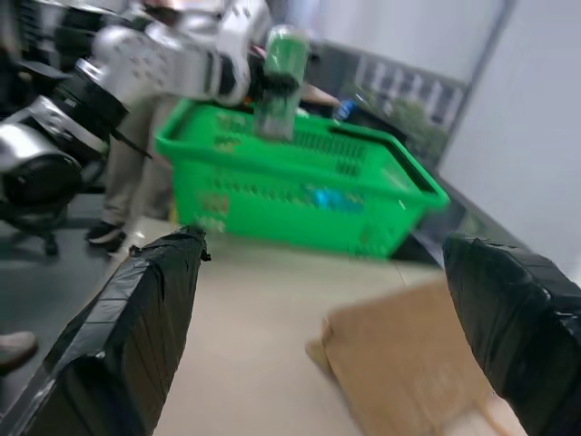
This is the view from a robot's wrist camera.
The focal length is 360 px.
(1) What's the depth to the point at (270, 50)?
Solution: 0.427m
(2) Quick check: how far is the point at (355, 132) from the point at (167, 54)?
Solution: 0.440m
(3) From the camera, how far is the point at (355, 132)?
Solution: 0.702m
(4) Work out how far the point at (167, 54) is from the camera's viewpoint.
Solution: 0.338m
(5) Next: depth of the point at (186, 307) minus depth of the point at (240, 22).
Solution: -0.320m
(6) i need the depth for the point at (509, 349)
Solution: 0.071m
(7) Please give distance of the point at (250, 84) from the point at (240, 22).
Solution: 0.068m
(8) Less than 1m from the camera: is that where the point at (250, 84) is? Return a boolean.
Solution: True
